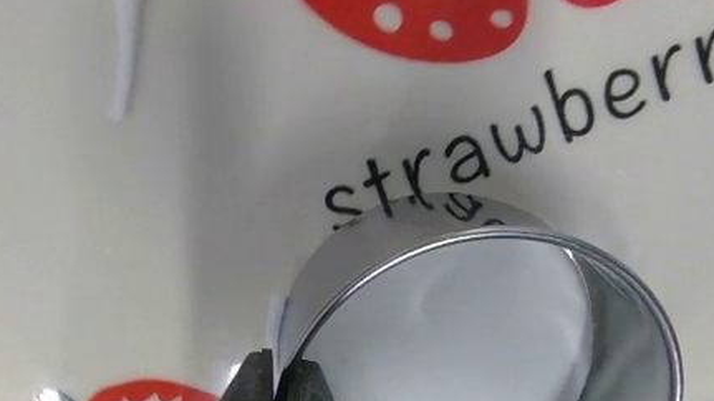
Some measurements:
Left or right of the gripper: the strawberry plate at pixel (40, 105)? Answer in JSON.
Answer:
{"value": "left"}
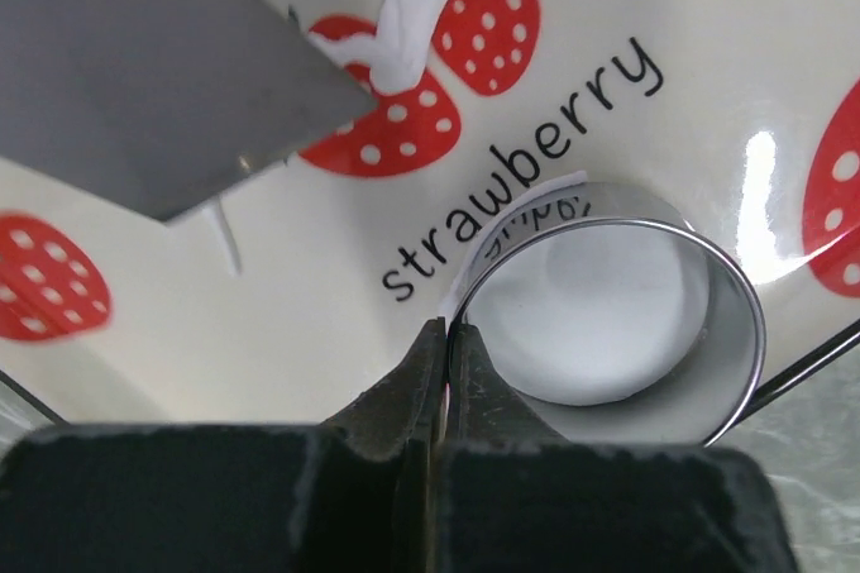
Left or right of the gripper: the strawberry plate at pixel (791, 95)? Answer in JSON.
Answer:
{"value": "right"}
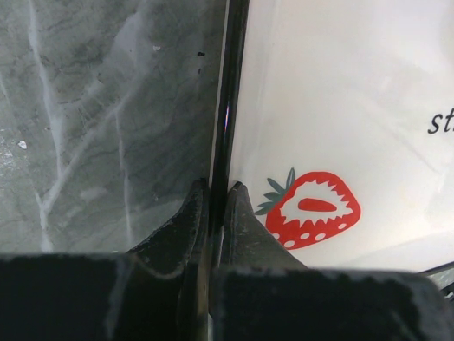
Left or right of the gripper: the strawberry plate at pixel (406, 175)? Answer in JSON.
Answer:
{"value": "right"}
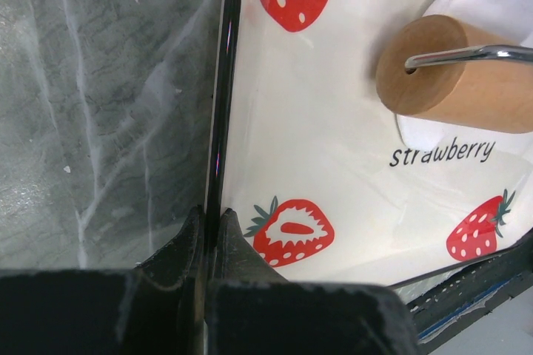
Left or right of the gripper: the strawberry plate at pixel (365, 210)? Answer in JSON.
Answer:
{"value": "right"}
